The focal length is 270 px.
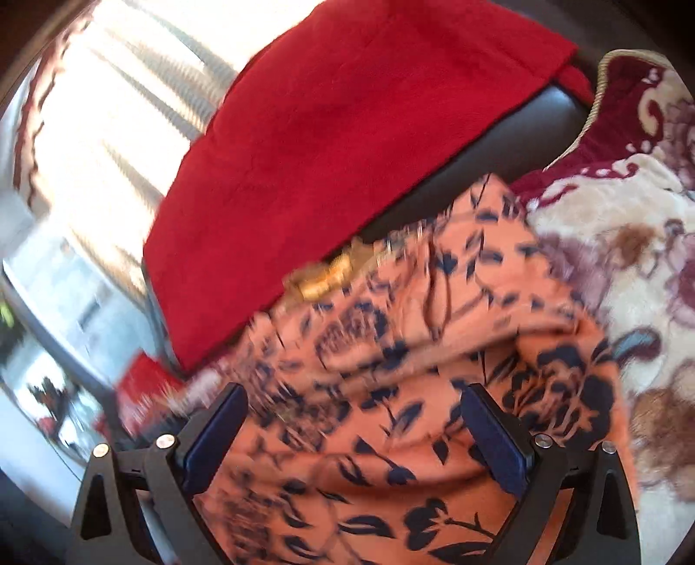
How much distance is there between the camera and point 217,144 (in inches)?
17.63

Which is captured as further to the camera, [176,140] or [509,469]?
[176,140]

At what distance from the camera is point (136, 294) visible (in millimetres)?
1045

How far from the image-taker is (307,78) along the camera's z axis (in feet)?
1.07

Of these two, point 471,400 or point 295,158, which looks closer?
point 471,400

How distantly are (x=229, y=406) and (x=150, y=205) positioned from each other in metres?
1.09

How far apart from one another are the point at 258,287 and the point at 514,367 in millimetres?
457

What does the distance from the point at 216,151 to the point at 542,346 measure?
63.2cm

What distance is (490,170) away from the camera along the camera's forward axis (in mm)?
268

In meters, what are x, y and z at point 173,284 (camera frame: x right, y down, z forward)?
(-0.516, -0.065, 0.647)

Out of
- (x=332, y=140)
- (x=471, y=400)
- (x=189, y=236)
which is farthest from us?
(x=189, y=236)

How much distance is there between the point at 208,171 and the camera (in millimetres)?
480

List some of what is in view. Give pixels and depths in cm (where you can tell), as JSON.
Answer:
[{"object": "dark sofa backrest", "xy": [521, 144], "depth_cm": 23.7}, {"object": "blanket", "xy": [629, 260]}]

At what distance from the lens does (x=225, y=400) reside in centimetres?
9.0

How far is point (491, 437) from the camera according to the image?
0.247ft

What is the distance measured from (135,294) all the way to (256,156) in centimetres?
115.0

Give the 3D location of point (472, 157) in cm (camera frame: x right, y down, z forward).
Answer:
(15.1, -18.7, 27.4)

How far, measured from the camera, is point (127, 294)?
1036 millimetres
